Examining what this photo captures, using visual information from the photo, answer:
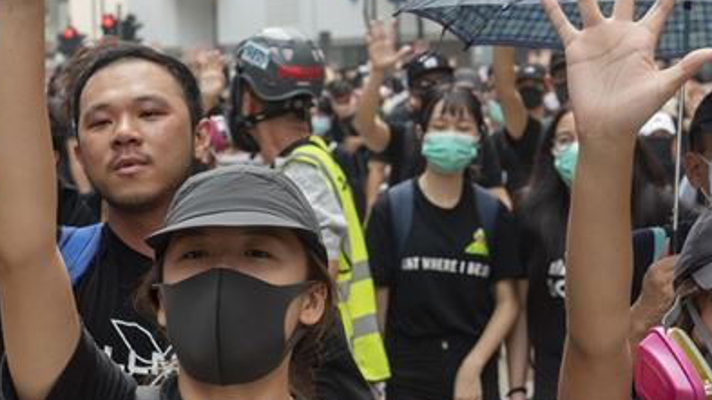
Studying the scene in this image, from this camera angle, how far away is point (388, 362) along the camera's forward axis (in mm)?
6595

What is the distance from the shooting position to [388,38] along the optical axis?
28.0 feet

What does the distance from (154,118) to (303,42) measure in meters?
2.24

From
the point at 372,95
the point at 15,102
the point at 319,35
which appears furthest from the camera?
the point at 319,35

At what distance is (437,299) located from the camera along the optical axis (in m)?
6.80

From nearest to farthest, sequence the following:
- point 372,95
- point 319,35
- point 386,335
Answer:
1. point 386,335
2. point 372,95
3. point 319,35

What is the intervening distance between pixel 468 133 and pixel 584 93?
4.24 meters

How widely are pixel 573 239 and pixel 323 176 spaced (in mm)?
2922

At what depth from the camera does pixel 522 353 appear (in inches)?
272

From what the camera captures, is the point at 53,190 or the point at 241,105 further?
the point at 241,105

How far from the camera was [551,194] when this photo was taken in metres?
6.91

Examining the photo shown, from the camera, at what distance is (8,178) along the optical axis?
266cm

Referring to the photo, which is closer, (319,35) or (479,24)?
(479,24)

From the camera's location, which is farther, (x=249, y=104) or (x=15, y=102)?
(x=249, y=104)

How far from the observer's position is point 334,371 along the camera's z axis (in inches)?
168

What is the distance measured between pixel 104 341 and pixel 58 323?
100 cm

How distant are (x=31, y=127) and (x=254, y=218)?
0.33 m

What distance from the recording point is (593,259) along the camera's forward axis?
2701 millimetres

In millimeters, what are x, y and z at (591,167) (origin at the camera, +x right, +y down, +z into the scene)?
(331, -46, 2669)

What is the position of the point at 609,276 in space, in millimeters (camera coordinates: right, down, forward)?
(363, 109, 2710)

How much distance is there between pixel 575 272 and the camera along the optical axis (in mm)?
2726

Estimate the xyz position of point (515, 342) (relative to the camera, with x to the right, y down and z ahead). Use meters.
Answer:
(0.58, 0.52, 6.93)

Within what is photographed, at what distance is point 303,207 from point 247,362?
0.90ft
